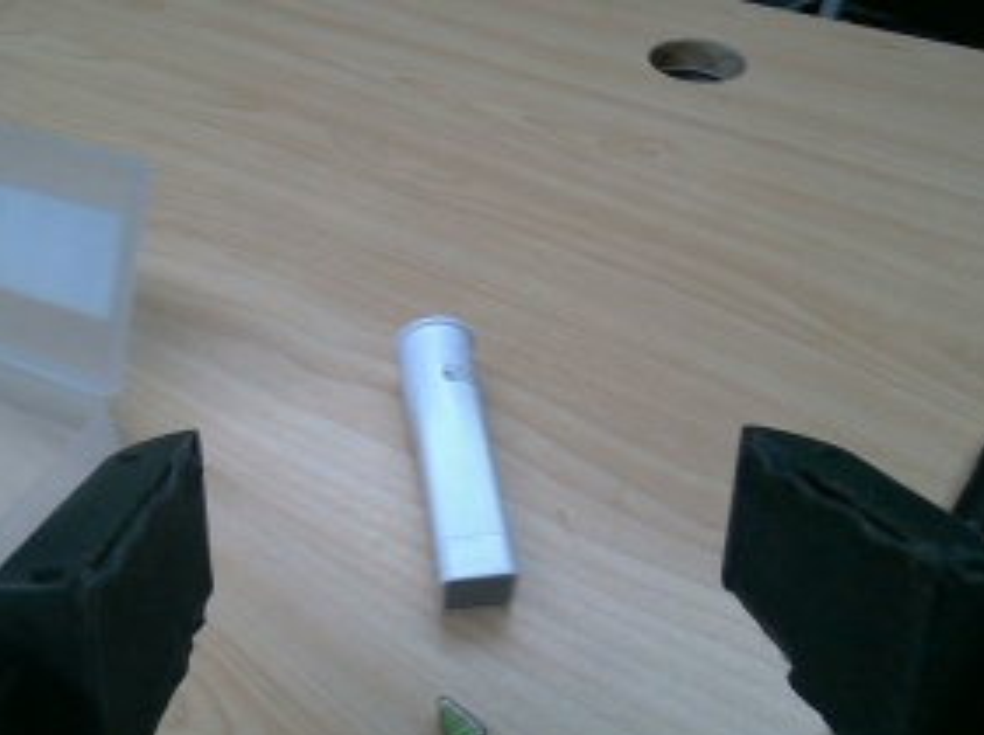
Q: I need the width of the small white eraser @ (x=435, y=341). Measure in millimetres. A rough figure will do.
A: roughly 19 millimetres
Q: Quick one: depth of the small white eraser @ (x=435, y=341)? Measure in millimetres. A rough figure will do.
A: 234 millimetres, roughly.
